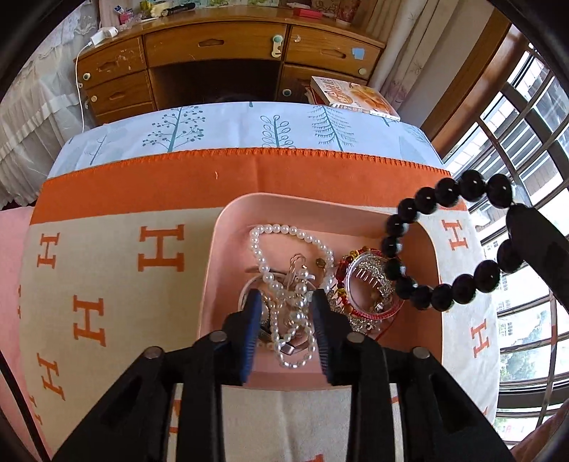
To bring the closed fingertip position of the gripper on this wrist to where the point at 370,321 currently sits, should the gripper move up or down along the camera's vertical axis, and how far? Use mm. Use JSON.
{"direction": "down", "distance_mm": 31}

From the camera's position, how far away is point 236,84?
70.3 centimetres

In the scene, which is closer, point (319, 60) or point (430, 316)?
point (430, 316)

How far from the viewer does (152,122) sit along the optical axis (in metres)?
0.23

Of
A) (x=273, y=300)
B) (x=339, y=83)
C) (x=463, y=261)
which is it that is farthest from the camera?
(x=339, y=83)

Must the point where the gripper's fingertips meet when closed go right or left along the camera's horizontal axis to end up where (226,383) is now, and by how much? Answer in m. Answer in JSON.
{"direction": "left", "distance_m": 0.020}

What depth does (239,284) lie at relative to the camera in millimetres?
167

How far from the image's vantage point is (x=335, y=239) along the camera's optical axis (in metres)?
0.20

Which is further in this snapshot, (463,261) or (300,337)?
(463,261)

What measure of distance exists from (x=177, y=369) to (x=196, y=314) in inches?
3.81

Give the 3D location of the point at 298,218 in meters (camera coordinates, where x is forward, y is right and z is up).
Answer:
(0.178, 0.013, 0.019)

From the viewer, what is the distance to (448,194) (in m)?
0.08

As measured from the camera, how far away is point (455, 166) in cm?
68.3

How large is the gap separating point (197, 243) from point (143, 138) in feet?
0.59

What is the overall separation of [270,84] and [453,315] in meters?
0.89

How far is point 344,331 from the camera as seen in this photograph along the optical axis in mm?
82

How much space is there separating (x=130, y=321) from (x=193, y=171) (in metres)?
0.16

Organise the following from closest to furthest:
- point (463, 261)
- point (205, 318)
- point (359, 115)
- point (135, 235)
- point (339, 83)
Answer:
1. point (205, 318)
2. point (135, 235)
3. point (463, 261)
4. point (359, 115)
5. point (339, 83)

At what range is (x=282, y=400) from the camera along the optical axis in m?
0.14

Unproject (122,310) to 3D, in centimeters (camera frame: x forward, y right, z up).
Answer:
(14.6, -14.0, -6.0)

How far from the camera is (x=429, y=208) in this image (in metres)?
0.09

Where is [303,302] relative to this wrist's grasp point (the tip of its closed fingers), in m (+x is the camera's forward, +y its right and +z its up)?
(0.008, 0.014, -0.005)

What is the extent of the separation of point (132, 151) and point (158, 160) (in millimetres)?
52

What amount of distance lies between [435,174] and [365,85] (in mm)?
642

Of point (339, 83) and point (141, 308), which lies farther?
point (339, 83)

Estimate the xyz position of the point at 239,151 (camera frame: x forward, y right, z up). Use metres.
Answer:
(0.224, -0.048, 0.100)

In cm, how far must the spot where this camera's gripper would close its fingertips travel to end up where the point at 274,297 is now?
1.4
